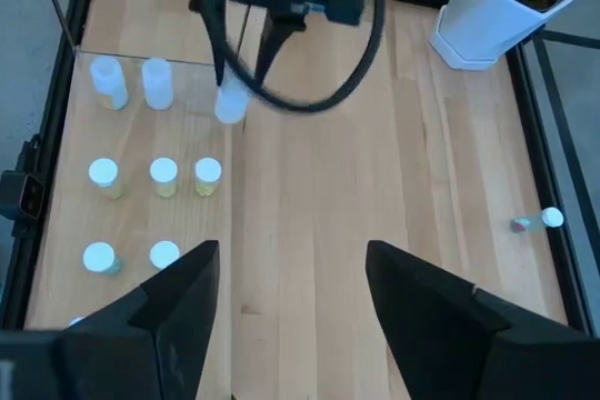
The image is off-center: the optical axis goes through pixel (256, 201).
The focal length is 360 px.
the fingertips are the origin. camera axes are x right, y down, z forward. where is the white-capped bottle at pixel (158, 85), in cm?
(-11.6, -14.5, 28.9)
